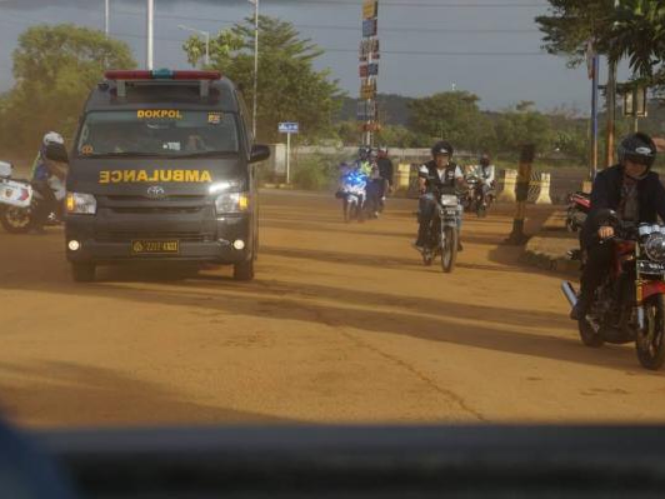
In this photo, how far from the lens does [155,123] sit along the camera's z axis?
43.6 feet

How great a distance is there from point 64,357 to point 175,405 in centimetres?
193

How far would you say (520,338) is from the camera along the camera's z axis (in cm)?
948

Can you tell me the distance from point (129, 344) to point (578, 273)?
7757mm

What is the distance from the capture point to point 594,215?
865 centimetres

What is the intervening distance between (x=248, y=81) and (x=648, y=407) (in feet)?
189

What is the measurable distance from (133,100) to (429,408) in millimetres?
8106

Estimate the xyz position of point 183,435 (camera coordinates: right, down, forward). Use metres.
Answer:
(-0.11, 0.14, 0.87)

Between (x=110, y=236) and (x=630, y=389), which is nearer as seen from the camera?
(x=630, y=389)

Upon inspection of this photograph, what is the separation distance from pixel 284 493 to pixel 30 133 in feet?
232

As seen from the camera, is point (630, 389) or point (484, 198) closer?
point (630, 389)

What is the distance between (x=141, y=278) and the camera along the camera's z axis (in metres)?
13.7

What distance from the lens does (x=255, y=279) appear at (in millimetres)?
13617

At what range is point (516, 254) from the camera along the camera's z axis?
1837 centimetres

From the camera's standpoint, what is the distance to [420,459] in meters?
0.81

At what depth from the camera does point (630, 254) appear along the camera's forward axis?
854 centimetres

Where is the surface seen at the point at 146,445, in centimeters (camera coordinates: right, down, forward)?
(-13, 13, 82)

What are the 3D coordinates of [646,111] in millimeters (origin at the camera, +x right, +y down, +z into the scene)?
(5392, -2358, 20531)

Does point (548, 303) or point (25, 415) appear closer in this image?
point (25, 415)

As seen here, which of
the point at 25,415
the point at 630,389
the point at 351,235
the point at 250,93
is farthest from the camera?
the point at 250,93

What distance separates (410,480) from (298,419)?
5343 mm

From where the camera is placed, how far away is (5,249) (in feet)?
57.0

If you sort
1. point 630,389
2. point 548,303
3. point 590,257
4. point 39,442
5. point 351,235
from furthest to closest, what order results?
point 351,235
point 548,303
point 590,257
point 630,389
point 39,442
